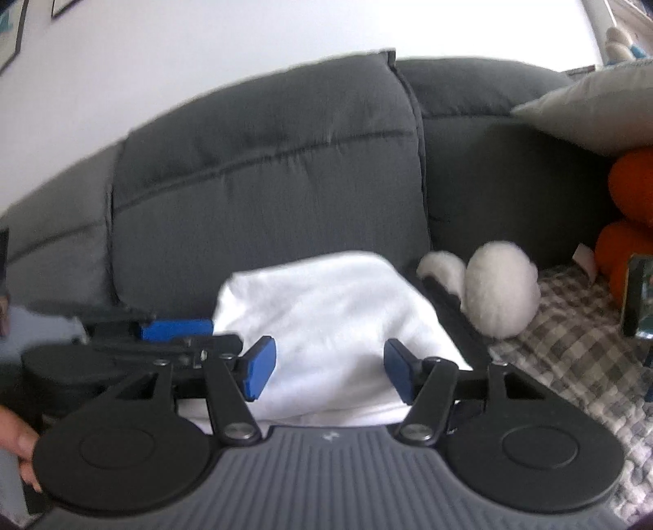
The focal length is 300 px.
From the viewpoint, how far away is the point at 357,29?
0.540m

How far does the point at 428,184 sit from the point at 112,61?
0.850 m

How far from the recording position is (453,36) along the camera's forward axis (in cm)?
54.6

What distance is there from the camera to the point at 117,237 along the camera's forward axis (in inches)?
18.54

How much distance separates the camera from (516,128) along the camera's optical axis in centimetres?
40.7

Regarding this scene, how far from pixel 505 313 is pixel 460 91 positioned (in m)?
0.397

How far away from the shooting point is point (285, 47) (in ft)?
1.801

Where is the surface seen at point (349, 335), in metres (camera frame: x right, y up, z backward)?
(0.013, -0.039, -0.178)

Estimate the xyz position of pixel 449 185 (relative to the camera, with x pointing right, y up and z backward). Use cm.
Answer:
(19.0, 13.2, -43.3)

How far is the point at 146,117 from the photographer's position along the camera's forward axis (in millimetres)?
579

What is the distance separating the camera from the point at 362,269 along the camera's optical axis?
0.863 ft

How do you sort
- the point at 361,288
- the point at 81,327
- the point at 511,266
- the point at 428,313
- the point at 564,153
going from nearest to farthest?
the point at 81,327, the point at 428,313, the point at 361,288, the point at 511,266, the point at 564,153

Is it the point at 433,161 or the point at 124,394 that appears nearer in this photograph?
the point at 124,394

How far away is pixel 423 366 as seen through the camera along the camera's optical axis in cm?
9.3

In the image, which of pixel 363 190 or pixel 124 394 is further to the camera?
pixel 363 190

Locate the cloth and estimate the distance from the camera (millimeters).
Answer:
[327,322], 197 millimeters

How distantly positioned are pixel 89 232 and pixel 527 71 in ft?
3.145

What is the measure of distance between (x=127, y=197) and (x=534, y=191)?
72.1cm
